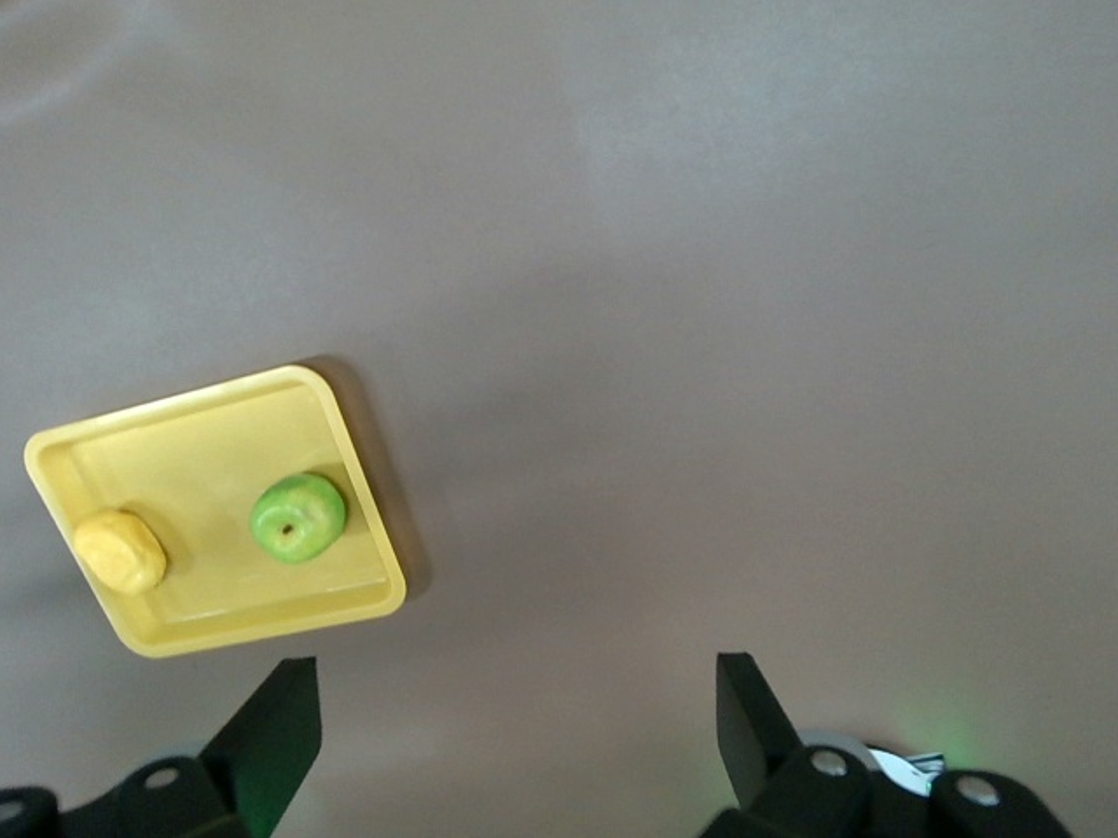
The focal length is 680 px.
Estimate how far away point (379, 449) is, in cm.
65.5
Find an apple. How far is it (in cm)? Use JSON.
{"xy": [297, 522], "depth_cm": 61.7}
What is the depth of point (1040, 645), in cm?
65.1
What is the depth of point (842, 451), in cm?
60.8
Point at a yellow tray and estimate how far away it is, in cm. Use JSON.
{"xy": [187, 461], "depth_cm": 68.1}
